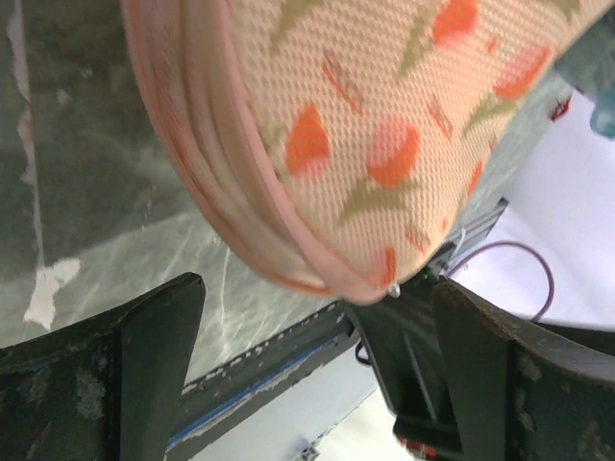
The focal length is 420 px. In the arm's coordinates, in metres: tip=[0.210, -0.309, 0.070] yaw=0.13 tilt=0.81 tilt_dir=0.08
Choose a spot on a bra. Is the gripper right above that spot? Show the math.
Bra: at (332, 105)
Where the gripper would land: (216, 195)
Error right in the picture ≈ 0.014 m
Error up in the picture ≈ 0.066 m
Picture right, in the arm's axes = (cos(yaw), sin(yaw)) = (cos(0.13), sin(0.13)) = (0.992, 0.130)
Picture up, in the arm's axes = (-sin(yaw), cos(yaw)) = (-0.130, 0.992)
Move = error right × picture right + error up × picture up = 0.014 × (0.992, 0.130) + 0.066 × (-0.130, 0.992) = (0.005, 0.067) m
Target = tip + move = (0.210, -0.309) + (0.005, 0.067) = (0.215, -0.242) m
Length of the move = √(0.005² + 0.067²) = 0.067 m
Lined up (within 0.02 m)? 0.067 ≥ 0.02, so no
